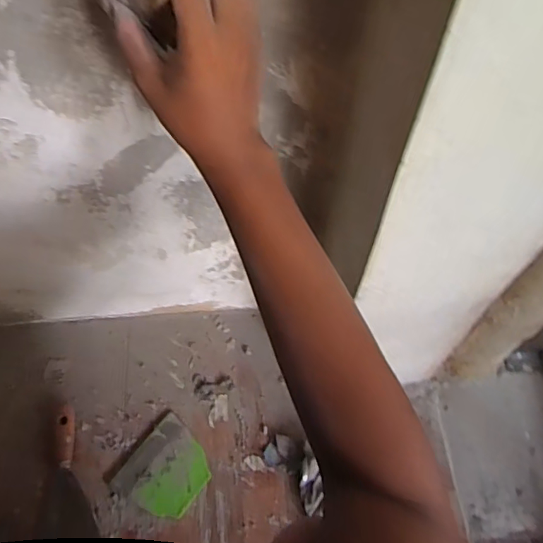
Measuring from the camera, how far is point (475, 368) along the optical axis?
2.639 ft

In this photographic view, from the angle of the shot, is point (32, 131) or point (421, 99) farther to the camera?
point (32, 131)

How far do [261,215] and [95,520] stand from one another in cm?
56.8

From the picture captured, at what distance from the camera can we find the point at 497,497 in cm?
76.5

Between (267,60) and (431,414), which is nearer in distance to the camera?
(267,60)

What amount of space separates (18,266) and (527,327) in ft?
2.256

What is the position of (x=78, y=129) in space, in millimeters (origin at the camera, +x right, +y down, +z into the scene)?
(-185, -136, 481)

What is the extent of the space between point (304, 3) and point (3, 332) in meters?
0.703

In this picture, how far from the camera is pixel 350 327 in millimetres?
352

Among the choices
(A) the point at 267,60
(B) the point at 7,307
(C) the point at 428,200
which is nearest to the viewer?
(C) the point at 428,200

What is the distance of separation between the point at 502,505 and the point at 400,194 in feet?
1.972

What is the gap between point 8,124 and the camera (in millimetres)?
469

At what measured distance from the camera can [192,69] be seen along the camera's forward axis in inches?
11.75

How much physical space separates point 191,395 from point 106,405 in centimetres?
12.8

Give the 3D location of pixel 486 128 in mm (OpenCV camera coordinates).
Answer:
(139, -93, 331)

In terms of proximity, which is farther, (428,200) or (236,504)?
(236,504)

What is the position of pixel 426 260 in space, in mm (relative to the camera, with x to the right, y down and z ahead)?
(146, -11, 484)

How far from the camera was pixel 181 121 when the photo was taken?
1.084 ft

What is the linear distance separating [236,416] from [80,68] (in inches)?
21.34

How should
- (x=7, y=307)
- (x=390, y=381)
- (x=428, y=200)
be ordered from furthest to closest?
(x=7, y=307) → (x=428, y=200) → (x=390, y=381)

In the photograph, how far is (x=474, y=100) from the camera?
305 millimetres

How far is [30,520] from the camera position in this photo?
2.293ft

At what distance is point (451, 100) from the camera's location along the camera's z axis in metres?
0.302
